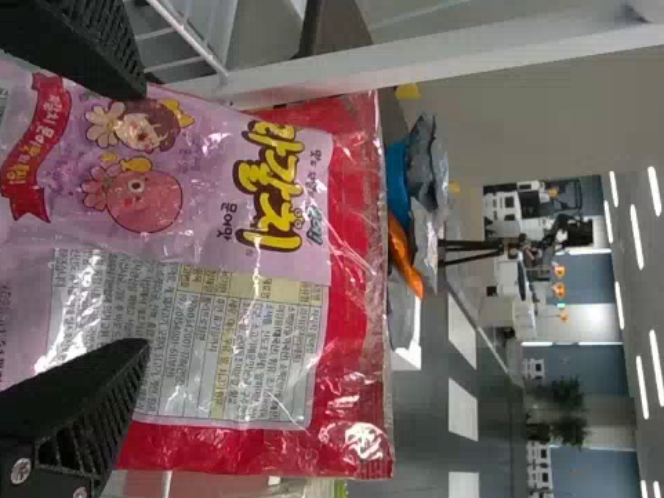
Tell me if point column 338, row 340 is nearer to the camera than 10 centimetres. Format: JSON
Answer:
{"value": false}
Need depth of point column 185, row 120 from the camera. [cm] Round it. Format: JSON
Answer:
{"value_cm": 22}
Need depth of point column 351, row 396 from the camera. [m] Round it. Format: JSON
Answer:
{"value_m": 0.22}
